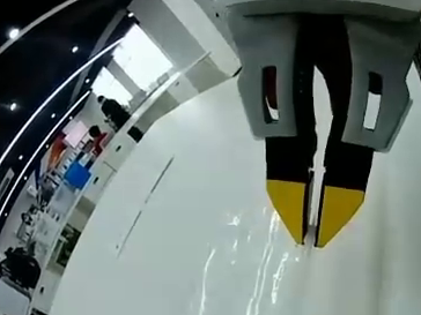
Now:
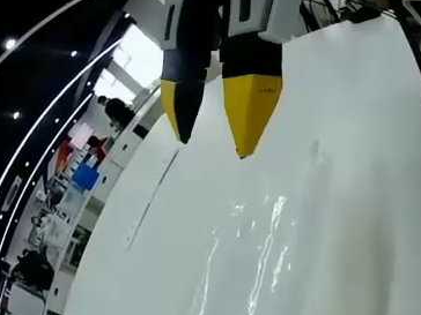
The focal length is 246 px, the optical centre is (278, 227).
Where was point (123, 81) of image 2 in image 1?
[121, 81]
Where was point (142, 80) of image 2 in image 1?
[140, 81]
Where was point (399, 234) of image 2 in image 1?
[399, 251]
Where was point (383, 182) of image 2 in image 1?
[384, 199]
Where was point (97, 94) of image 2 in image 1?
[95, 92]
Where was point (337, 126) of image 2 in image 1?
hidden
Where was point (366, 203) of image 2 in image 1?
[367, 219]
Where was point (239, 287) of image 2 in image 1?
[237, 298]
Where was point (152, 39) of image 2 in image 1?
[153, 41]
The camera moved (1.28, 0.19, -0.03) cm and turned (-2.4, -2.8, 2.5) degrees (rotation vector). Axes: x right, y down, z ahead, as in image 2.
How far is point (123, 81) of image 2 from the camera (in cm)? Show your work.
Same point in image 1: (121, 81)
Lens distortion: too large to triangulate
Estimated depth ≈ 400.9 cm
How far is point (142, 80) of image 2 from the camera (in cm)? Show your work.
Same point in image 1: (140, 81)
Lens distortion: too large to triangulate
Estimated depth ≈ 403.6 cm
